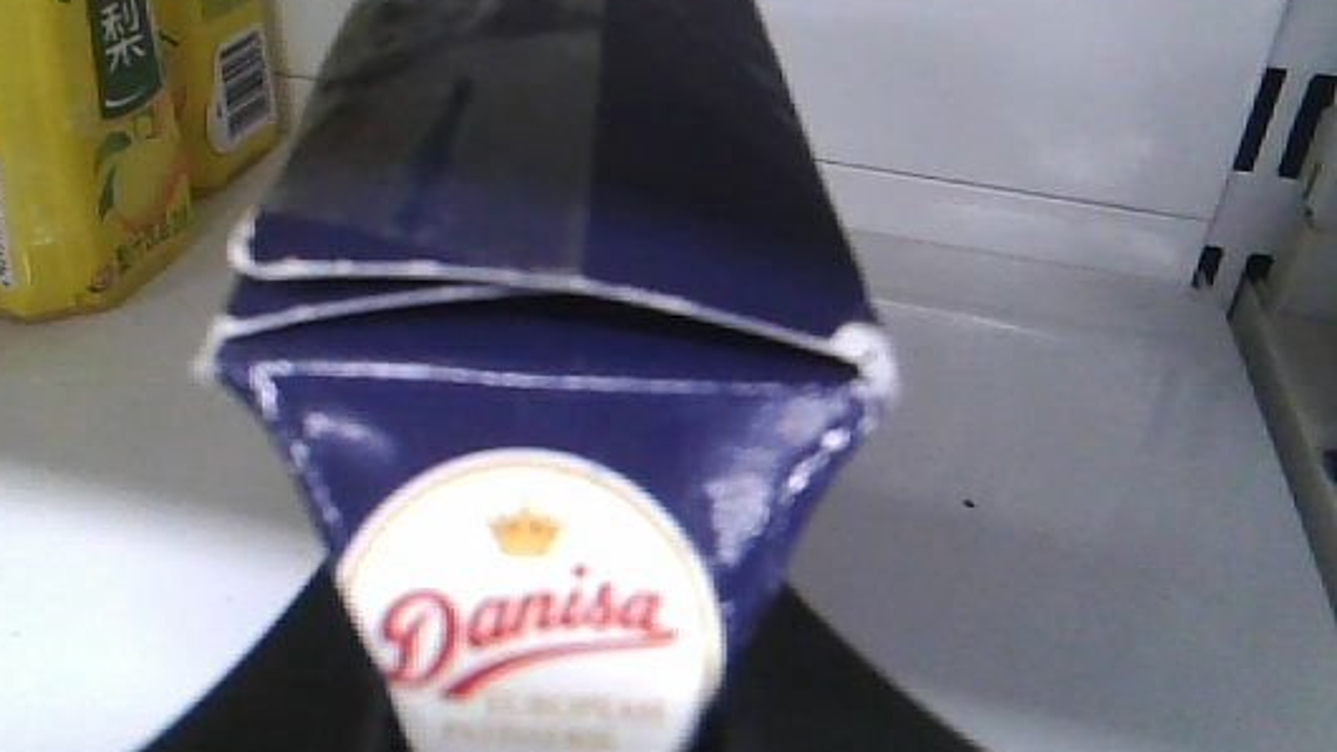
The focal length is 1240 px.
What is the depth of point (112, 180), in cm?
28.9
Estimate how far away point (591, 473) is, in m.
0.071
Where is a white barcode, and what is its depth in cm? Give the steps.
Position in the image: (240, 109)
Opposite edges: (239, 143), (247, 27)
Size in pixels = √((247 − 239)² + (143 − 27)²) = 116 px
Actual size ≈ 3.3 cm
Distance = focal length × actual size ÷ size in pixels = 1240 × 3.3 ÷ 116 = 35.3 cm
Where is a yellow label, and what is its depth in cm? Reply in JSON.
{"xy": [29, 147], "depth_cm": 27.1}
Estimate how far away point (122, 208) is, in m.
0.294
